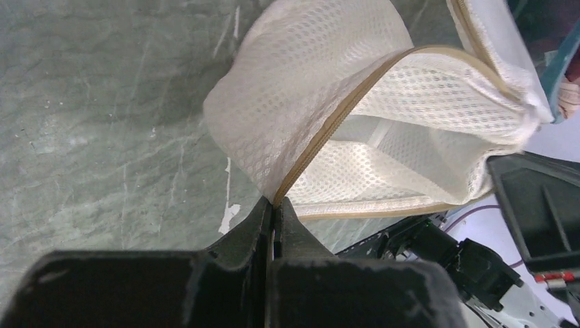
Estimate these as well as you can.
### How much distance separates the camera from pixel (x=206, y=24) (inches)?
Maybe 6.1 inches.

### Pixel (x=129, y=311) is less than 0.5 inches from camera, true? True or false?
false

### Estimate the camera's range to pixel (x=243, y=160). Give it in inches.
Pixel (x=243, y=160) sits about 5.5 inches away.

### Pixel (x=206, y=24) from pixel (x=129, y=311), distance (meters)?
About 0.157 meters apart.

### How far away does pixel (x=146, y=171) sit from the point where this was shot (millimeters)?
177 millimeters.

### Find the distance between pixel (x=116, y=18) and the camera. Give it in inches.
Approximately 5.2 inches.

